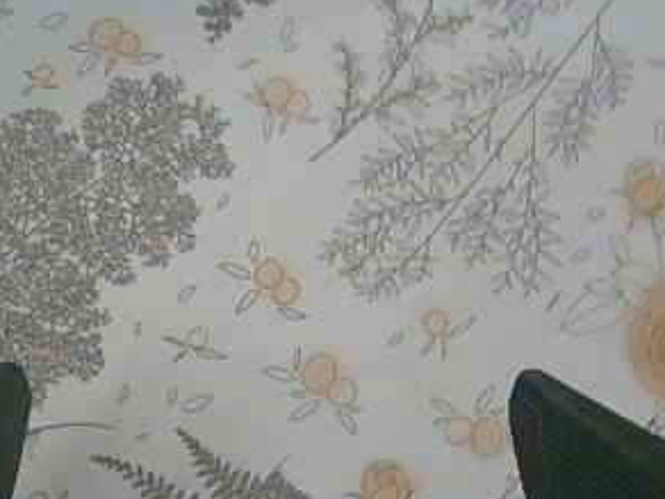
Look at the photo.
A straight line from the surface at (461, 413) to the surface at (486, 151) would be 9.0 centimeters long.
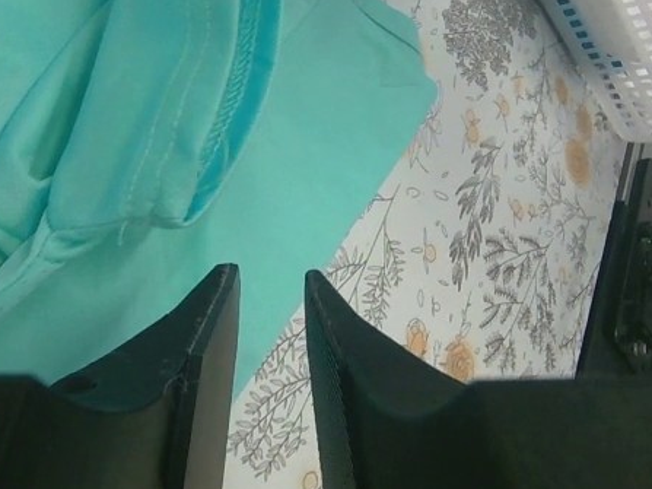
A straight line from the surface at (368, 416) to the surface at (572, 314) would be 41.1 centimeters long.
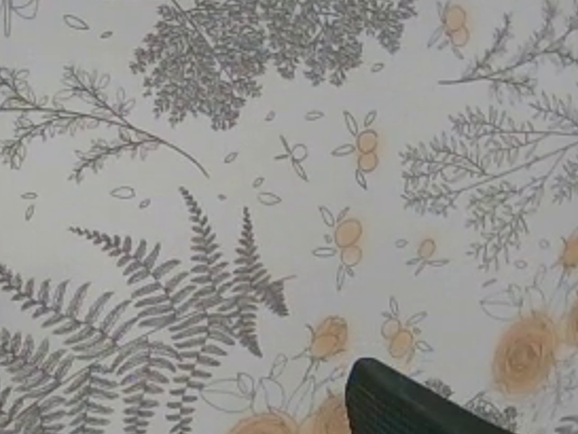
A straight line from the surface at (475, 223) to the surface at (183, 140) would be 14.7 centimeters long.
